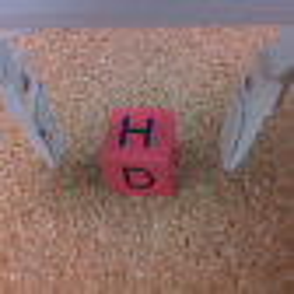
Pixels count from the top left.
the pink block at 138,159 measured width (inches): 1.4
